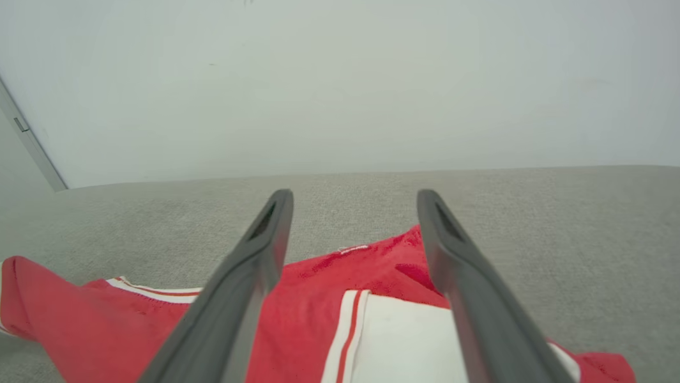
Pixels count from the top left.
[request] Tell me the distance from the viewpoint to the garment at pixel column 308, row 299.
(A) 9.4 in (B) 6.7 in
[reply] (A)
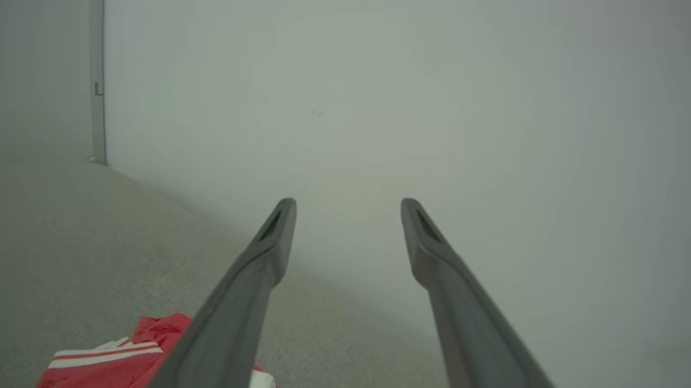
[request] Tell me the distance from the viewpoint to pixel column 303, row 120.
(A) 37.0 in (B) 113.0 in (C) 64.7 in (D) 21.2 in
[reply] (D)
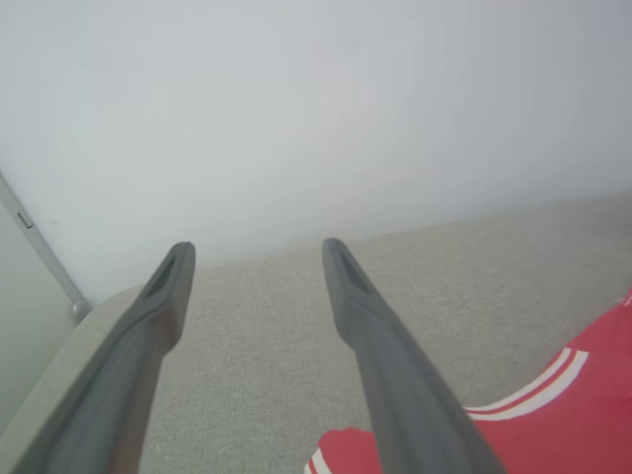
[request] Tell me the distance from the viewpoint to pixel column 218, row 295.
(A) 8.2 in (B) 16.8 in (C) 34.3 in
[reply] (B)
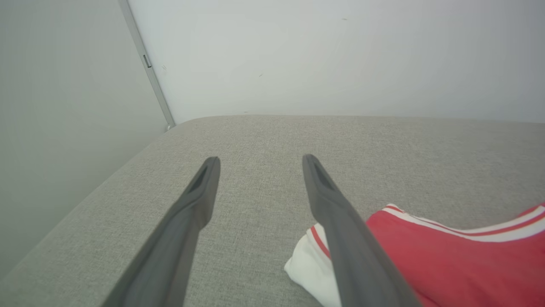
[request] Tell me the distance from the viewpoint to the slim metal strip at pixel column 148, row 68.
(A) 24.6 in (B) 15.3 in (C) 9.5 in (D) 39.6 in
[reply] (A)
